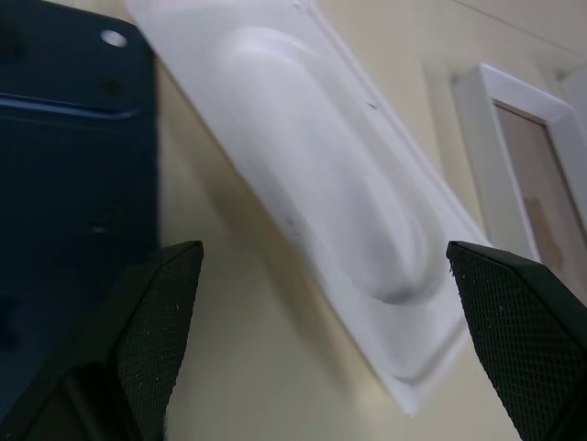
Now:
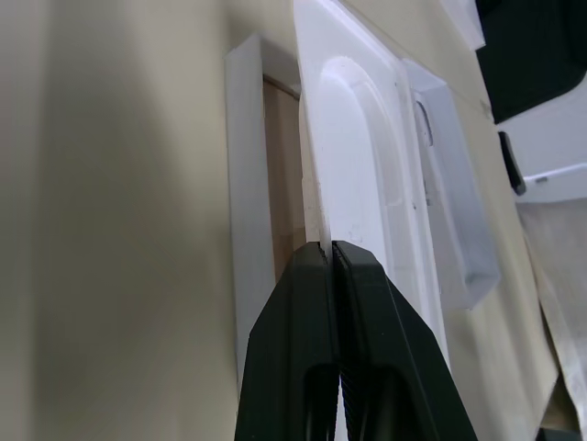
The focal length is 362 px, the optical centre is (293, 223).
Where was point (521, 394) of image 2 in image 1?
out of view
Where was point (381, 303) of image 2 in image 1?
on the gripper
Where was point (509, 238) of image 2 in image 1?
out of view
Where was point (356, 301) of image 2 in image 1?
on the gripper
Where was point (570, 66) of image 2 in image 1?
out of view
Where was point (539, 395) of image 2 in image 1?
out of view
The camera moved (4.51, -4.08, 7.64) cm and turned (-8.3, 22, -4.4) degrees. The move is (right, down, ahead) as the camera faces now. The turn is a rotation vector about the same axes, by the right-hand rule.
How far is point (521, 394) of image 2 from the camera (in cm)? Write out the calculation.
In image 1: out of view, so can't triangulate
Depth by eye ≈ 37.2 cm
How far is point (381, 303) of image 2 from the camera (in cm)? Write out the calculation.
In image 1: it moves with the camera, so can't triangulate
Depth by eye ≈ 6.8 cm
